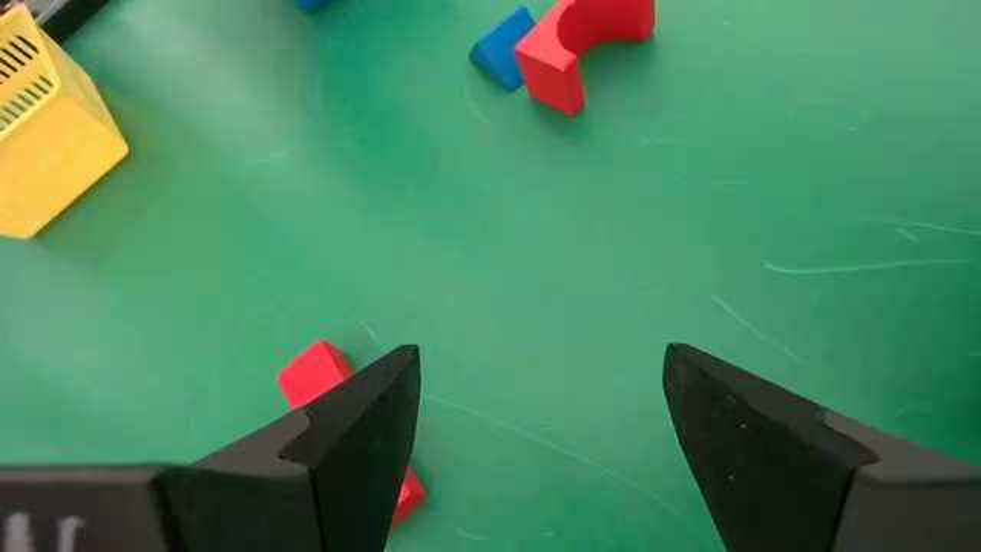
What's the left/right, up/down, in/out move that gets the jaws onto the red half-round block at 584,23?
Right by 3.2 cm; up by 8.7 cm; forward by 16.1 cm
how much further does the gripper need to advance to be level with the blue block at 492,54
17.1 cm
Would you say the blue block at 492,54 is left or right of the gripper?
Left
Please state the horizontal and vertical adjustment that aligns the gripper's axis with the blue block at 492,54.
Left by 1.1 cm; up by 7.4 cm
